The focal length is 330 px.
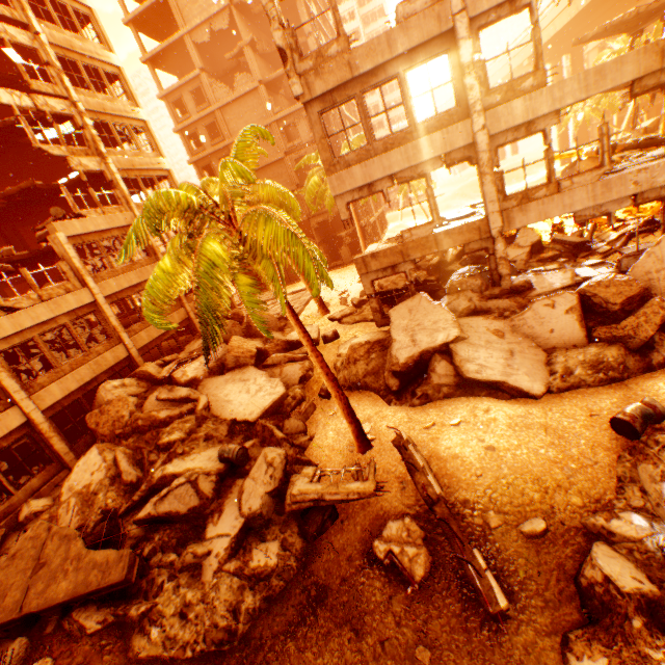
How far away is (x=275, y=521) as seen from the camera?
8109 millimetres

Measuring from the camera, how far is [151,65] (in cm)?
3225

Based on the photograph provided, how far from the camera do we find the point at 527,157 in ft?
238

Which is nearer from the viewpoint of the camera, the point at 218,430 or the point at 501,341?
the point at 501,341

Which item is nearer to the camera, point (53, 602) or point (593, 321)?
point (53, 602)

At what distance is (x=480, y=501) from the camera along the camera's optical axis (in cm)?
667

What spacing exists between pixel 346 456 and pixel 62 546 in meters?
7.25

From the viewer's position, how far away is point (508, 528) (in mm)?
6160

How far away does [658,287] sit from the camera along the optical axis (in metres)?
9.18

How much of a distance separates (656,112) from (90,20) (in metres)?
76.5

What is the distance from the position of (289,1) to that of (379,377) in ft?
126

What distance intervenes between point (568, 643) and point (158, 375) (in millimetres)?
16378

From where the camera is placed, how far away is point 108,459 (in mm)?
11227

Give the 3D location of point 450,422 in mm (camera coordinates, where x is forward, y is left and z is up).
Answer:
(8805, -3123, -2380)

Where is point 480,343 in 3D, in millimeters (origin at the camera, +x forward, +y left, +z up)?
(10180, -4533, -334)

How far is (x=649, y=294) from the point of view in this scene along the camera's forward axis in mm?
9203

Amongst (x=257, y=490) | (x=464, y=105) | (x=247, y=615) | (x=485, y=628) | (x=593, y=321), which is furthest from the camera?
(x=464, y=105)

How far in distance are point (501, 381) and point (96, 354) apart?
16700 millimetres

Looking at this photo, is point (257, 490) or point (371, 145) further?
point (371, 145)

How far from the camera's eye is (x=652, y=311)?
27.3 feet

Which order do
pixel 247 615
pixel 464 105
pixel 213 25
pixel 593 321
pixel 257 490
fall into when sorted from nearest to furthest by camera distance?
pixel 247 615
pixel 257 490
pixel 593 321
pixel 464 105
pixel 213 25

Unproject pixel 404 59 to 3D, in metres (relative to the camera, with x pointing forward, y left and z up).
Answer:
(9.96, -2.16, 8.17)

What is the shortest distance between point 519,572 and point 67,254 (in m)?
19.3
